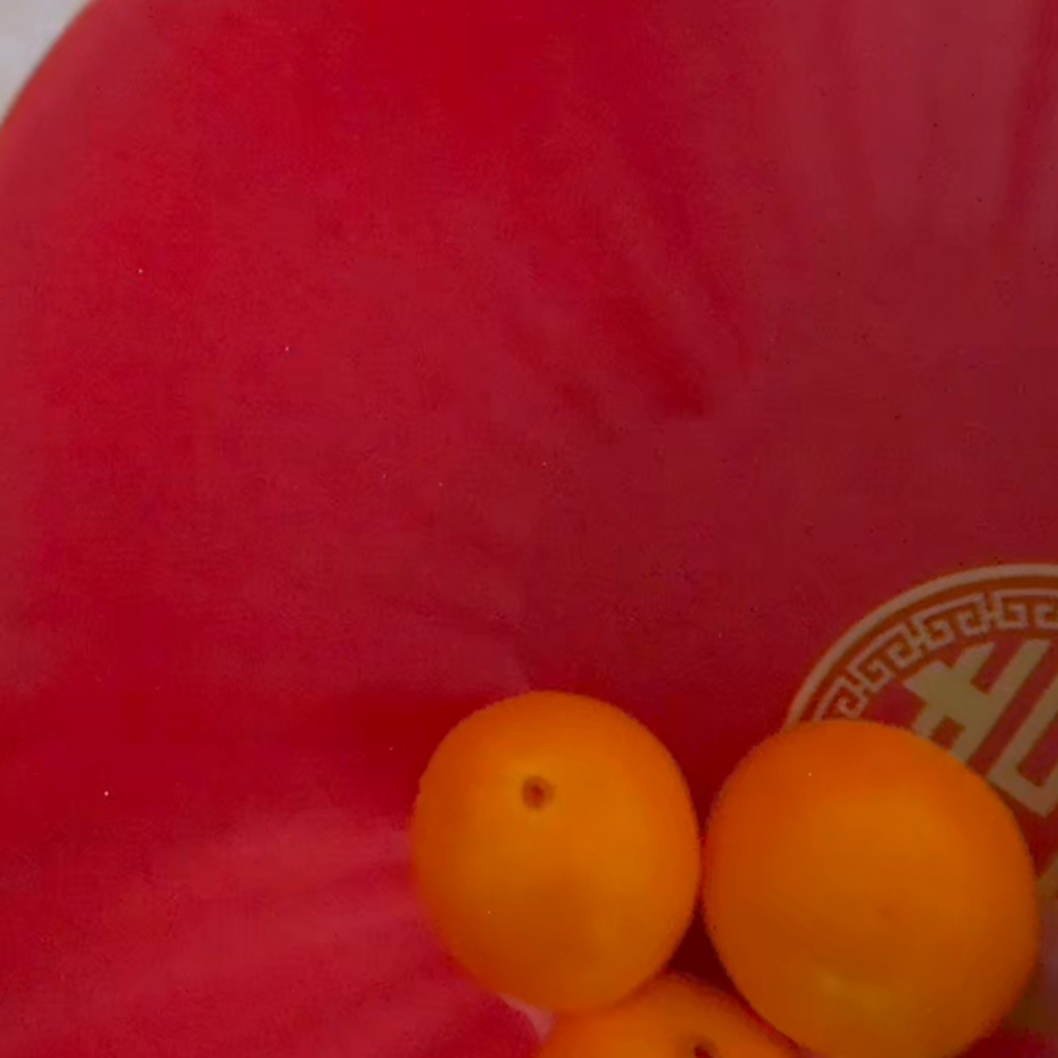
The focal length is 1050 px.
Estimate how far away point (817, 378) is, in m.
0.127
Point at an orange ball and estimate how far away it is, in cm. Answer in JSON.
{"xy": [556, 805], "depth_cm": 11.1}
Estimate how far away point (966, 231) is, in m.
0.118
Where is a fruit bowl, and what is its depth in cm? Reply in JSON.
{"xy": [1032, 209], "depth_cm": 11.6}
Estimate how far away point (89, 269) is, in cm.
10.2
